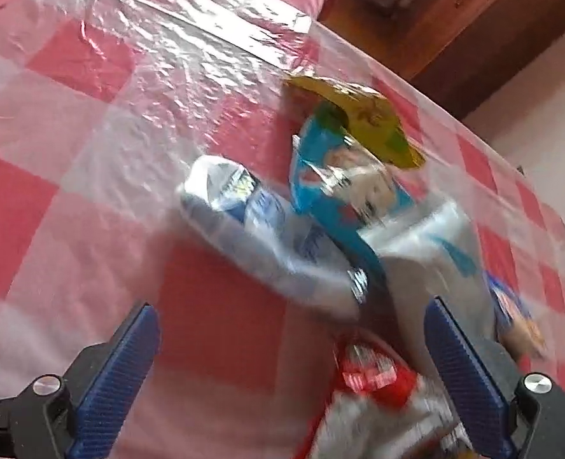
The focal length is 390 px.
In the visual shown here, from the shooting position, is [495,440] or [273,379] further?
[273,379]

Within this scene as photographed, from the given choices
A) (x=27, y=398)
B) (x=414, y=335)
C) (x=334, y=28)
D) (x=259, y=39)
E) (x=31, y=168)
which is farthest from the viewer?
(x=334, y=28)

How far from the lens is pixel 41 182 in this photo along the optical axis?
14.2 centimetres

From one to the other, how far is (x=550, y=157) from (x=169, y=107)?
1.20m

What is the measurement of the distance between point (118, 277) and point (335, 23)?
186.5cm

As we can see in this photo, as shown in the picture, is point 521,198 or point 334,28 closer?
point 521,198

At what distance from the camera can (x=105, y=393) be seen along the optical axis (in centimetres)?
7.7

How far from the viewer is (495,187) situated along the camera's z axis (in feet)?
1.18

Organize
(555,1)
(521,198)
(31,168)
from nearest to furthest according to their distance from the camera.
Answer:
1. (31,168)
2. (521,198)
3. (555,1)

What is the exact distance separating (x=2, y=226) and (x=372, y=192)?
0.552ft

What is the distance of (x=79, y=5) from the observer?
0.639 feet

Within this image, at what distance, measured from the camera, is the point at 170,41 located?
22.1 cm

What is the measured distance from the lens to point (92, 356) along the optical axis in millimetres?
84

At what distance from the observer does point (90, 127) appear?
0.547 ft

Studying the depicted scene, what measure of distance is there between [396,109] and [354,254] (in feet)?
0.67

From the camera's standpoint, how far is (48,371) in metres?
0.11

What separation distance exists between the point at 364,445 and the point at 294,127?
18.5 cm

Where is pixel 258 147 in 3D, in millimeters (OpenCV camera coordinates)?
(-14, -46, 216)

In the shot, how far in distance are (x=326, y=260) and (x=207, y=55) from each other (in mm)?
157

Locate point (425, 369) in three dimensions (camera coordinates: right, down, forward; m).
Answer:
(0.068, 0.068, 0.170)

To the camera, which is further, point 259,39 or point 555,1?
point 555,1

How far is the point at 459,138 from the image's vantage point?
1.192 feet

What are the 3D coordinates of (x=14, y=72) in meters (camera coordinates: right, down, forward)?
(-0.139, -0.078, 0.154)
